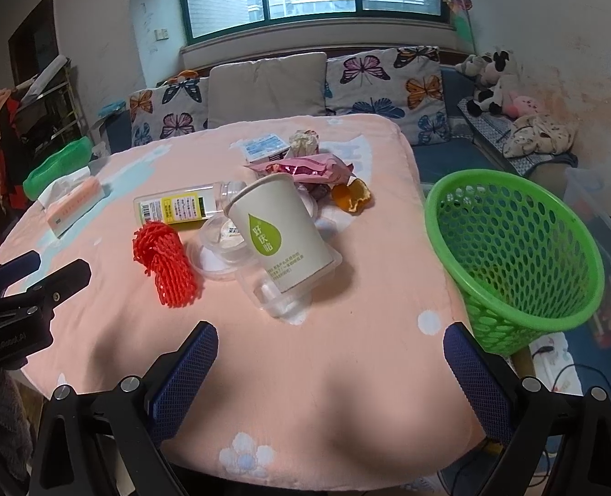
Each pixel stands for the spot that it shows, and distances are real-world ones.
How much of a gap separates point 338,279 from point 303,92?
112.5 cm

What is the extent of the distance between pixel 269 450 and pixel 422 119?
131.2 centimetres

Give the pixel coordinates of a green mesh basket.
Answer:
(515, 257)

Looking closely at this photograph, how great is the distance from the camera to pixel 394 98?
106.9 cm

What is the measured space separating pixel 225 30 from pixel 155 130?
3.829 feet

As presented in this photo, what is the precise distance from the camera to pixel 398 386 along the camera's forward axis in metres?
0.182

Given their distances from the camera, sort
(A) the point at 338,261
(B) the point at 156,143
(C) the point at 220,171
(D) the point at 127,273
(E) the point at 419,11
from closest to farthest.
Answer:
(A) the point at 338,261, (D) the point at 127,273, (C) the point at 220,171, (B) the point at 156,143, (E) the point at 419,11

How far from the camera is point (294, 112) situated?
3.813 feet

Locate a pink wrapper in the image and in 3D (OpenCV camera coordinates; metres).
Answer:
(310, 168), at (0.005, -0.090, 0.309)

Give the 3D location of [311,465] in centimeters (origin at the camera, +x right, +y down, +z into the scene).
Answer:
(0.0, 15.0, 15.0)

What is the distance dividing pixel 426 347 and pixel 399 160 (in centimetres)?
32.1

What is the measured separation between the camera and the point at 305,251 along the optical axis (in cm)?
21.4

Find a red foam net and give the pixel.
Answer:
(165, 266)

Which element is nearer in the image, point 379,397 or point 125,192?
point 379,397

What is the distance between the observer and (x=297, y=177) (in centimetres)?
31.0

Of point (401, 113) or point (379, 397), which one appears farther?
point (401, 113)

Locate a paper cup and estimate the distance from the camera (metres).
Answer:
[281, 236], 0.211 metres

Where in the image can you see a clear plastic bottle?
(178, 207)

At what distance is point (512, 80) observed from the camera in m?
0.820

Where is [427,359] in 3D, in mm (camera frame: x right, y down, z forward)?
(94, 89, 193)

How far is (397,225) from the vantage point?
0.308 meters

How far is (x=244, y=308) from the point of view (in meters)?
0.256
